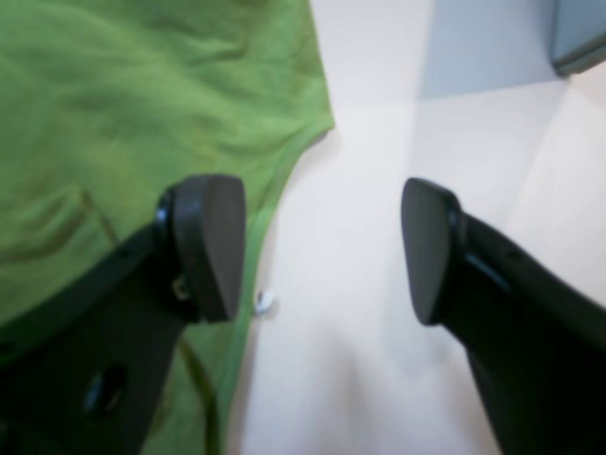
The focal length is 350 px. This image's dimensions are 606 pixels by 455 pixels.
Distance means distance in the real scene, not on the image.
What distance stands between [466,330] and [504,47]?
0.296 m

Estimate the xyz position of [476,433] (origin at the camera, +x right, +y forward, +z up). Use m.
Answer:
(0.121, 0.232, -0.143)

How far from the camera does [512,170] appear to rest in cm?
26.8

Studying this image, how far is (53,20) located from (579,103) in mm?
399

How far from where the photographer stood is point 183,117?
20.1 centimetres

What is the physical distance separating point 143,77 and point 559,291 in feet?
0.702

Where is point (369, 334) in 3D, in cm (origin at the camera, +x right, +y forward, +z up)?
(4.3, 21.7, -6.8)

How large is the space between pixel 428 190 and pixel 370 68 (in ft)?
0.595

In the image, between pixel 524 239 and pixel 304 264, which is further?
pixel 524 239

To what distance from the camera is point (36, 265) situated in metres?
0.172

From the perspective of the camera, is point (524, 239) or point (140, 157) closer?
point (140, 157)

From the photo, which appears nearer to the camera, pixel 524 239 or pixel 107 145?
pixel 107 145

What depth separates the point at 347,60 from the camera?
0.234 meters

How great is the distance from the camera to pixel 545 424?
6.0 centimetres

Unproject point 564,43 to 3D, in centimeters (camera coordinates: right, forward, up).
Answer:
(22.9, 28.9, 16.2)

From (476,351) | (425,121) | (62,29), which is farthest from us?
(425,121)

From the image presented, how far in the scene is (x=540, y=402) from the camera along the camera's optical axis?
2.39 inches

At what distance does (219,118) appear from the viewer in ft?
0.677

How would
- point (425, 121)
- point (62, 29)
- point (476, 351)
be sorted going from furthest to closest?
point (425, 121), point (62, 29), point (476, 351)

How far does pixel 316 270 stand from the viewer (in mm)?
213

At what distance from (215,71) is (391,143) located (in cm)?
12.2

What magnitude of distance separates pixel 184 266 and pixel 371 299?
15.9cm

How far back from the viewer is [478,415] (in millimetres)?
234
